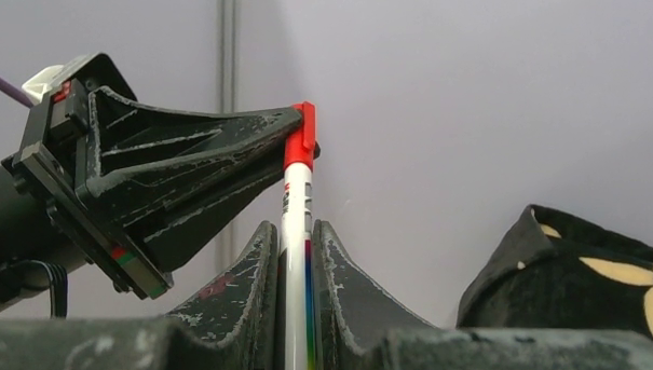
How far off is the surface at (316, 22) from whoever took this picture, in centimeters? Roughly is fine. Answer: 80cm
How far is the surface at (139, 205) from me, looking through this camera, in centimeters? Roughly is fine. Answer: 17cm
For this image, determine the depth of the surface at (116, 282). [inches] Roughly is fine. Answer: 7in
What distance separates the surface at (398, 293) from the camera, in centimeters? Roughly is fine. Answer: 81cm
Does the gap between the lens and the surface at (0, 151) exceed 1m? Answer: no
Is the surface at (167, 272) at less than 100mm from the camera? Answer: no
